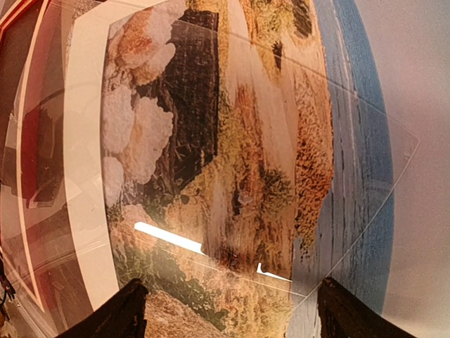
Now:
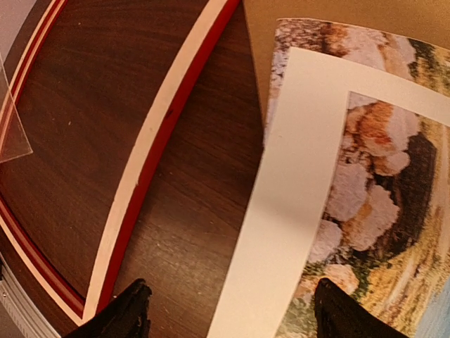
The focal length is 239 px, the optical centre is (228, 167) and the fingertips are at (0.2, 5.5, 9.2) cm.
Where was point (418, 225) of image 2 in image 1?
[210, 128]
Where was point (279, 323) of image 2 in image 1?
[117, 281]
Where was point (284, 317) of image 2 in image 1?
[116, 273]
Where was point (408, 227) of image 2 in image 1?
[193, 136]
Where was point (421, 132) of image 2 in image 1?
[189, 8]
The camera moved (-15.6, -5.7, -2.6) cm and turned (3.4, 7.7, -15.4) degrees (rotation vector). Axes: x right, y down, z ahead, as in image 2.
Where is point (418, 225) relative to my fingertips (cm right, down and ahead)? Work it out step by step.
Match in image 1: (210, 128)
Lens distortion: too large to triangulate
Estimated depth: about 13.1 cm
Right of the camera: about 13.8 cm
Down from the camera: about 4.2 cm
Offset = (right, down, depth) - fingertips = (13.8, 4.2, 13.1) - (0.2, 5.5, 9.2) = (13.6, -1.3, 3.9) cm
Is that point where the fingertips would close? no
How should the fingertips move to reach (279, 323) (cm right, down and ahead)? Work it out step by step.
Match in image 1: (117, 281)
Lens distortion: too large to triangulate
Estimated depth: about 15.3 cm
Right of the camera: about 3.9 cm
Down from the camera: about 11.9 cm
Offset = (right, down, depth) - fingertips = (3.9, 11.9, 15.3) - (0.2, 5.5, 9.2) = (3.7, 6.4, 6.1) cm
Is that point where the fingertips would close? no
